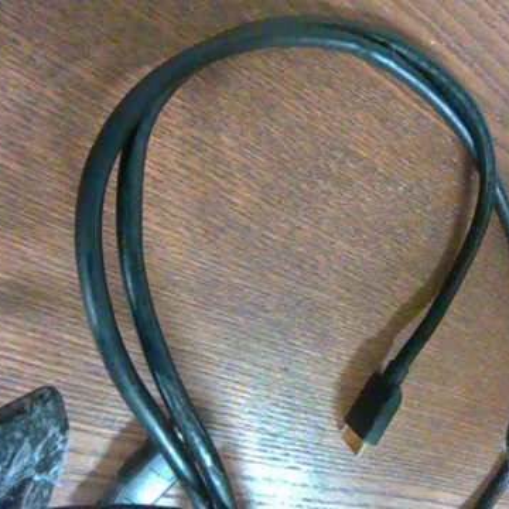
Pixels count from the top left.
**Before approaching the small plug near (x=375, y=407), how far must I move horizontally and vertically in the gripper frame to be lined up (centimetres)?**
right 2.9cm / down 4.9cm

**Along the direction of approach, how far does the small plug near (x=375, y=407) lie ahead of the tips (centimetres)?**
approx. 5.3cm

